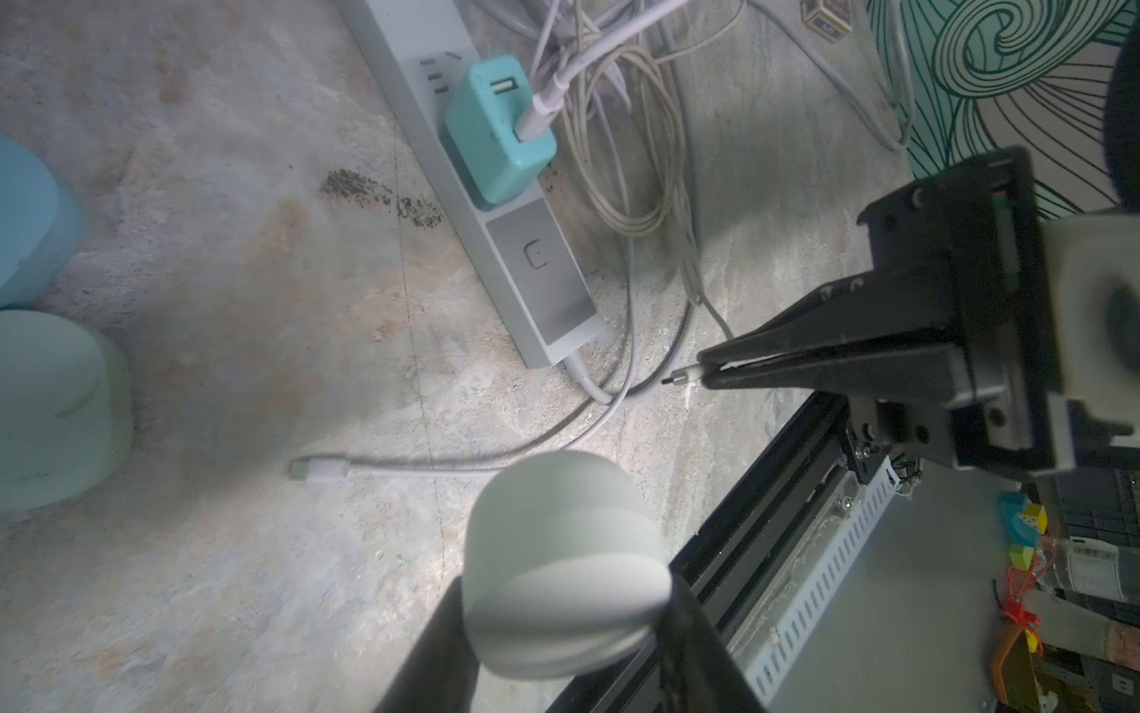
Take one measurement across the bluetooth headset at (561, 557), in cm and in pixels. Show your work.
Actual size: about 4.5 cm
Edges: (548, 452), (577, 674)
Size in the image = sqrt((577 - 548)^2 + (674 - 452)^2) = 224 px
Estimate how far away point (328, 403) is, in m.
0.187
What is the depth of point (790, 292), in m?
0.363
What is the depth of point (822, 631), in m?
0.343
